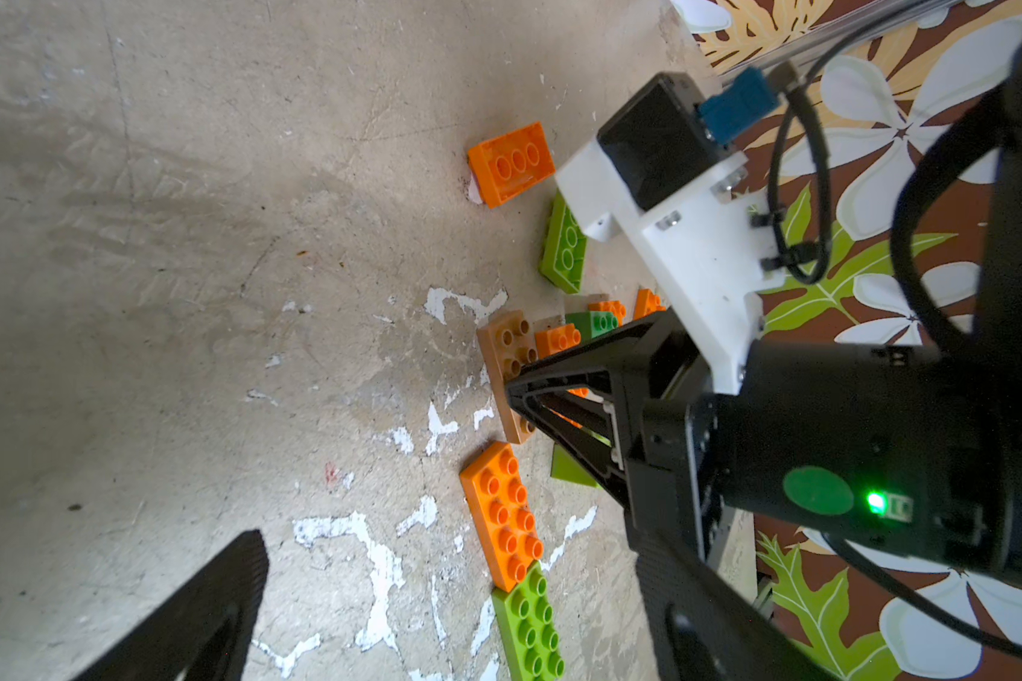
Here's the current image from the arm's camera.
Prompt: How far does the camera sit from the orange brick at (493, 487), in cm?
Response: I'd estimate 20.5 cm.

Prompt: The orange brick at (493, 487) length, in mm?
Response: Maybe 67 mm.

